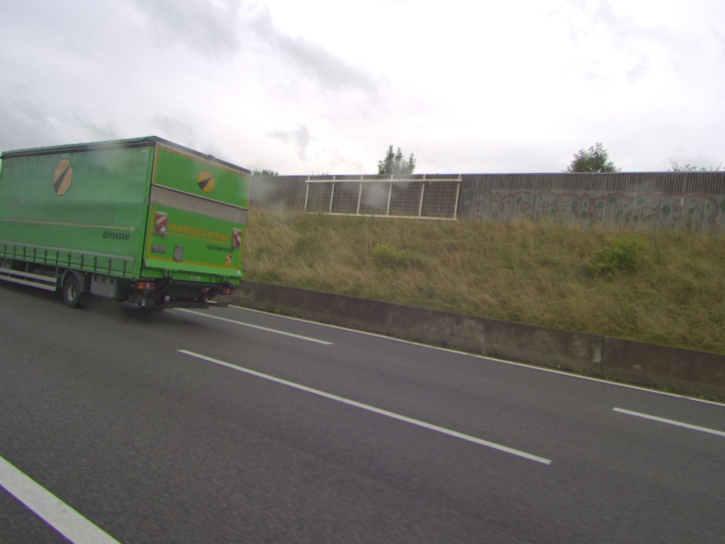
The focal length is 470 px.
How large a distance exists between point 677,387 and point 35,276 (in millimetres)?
15797

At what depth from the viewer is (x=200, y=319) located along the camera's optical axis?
40.9 ft

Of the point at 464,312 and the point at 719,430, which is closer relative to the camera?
the point at 719,430

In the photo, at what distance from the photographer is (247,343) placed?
9.56 m

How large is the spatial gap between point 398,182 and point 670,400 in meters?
19.1

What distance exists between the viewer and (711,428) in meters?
6.74

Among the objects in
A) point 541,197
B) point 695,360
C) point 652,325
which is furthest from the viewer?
point 541,197

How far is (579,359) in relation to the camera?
37.3ft

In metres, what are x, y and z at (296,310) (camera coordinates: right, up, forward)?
(-2.26, -1.28, 16.37)

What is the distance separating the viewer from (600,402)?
7728 millimetres

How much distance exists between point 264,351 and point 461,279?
10.6 metres

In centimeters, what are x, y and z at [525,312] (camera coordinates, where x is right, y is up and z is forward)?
(546, -129, 1526)

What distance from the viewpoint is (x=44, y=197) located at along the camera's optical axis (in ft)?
41.1

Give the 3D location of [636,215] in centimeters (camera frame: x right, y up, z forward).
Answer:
(1162, 231, 1918)

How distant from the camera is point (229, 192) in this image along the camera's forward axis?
1056cm

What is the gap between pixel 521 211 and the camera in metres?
22.0

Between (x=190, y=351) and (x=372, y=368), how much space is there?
310 cm

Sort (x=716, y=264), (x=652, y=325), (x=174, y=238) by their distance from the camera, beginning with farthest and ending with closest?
(x=716, y=264) > (x=652, y=325) > (x=174, y=238)

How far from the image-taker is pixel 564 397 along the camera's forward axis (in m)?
7.90

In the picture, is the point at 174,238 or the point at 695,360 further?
the point at 695,360

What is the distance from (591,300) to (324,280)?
10.4m

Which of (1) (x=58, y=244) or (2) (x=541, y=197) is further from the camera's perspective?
(2) (x=541, y=197)

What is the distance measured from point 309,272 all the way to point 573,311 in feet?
35.8
